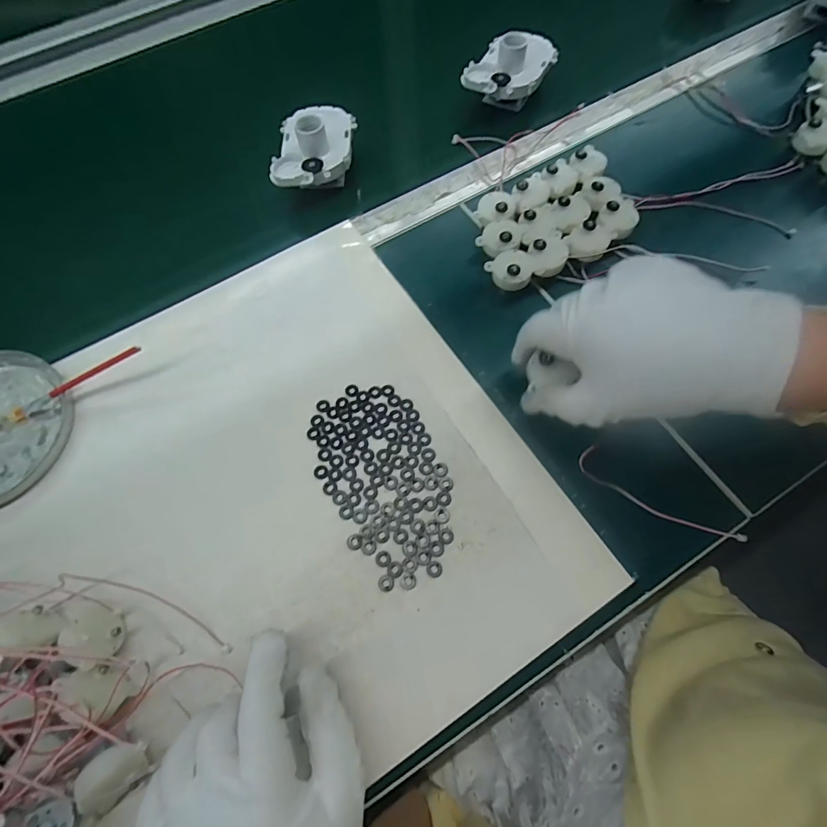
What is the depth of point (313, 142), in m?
0.378
